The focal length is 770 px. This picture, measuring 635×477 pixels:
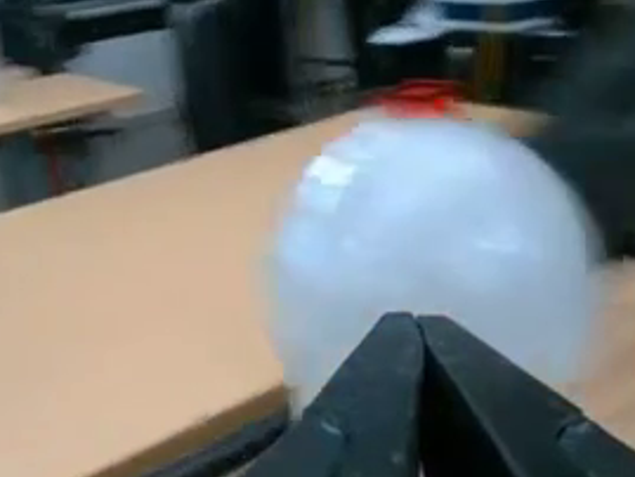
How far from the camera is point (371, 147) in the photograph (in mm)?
138

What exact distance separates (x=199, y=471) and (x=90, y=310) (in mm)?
315

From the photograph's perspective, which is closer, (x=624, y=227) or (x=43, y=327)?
(x=624, y=227)

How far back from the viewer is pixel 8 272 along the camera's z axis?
925 millimetres

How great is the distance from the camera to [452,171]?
0.134 meters

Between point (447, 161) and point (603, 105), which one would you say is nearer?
point (447, 161)

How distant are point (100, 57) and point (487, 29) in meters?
2.000

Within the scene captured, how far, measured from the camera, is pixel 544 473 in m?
0.061

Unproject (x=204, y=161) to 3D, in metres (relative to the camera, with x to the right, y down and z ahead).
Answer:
(-0.189, -0.129, 1.278)

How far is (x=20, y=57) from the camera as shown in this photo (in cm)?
309.4

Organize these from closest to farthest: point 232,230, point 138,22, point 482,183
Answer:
point 482,183 → point 232,230 → point 138,22

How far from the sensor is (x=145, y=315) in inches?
30.05

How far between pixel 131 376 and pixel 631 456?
0.630 meters

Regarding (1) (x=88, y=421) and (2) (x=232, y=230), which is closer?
(1) (x=88, y=421)

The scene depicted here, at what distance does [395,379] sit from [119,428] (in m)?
0.548

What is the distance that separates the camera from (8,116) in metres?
2.098

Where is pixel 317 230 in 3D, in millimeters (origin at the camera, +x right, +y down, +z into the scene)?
(0, -2, 132)

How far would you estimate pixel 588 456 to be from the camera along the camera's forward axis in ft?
0.207

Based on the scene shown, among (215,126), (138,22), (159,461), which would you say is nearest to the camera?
(159,461)

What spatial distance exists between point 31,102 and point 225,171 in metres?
1.304

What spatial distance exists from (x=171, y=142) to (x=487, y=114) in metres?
2.519

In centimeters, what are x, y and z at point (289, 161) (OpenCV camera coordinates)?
(-4.4, -12.2, 120.9)

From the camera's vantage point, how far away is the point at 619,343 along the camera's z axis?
0.595 metres
